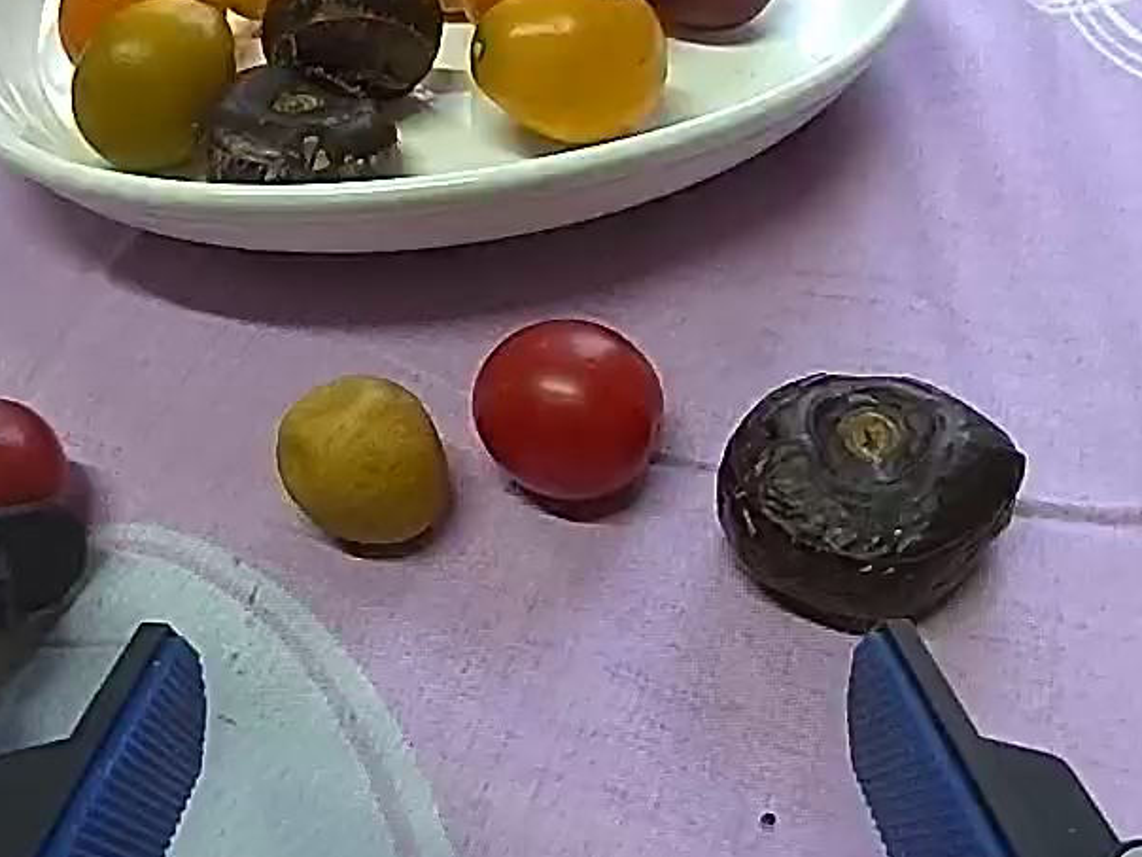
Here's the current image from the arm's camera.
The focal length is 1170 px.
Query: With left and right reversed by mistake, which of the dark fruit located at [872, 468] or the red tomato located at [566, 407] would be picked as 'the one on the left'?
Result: the dark fruit
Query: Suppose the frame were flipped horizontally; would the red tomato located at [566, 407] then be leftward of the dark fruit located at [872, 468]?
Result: no
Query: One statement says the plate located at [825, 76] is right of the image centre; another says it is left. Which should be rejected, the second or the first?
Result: the second
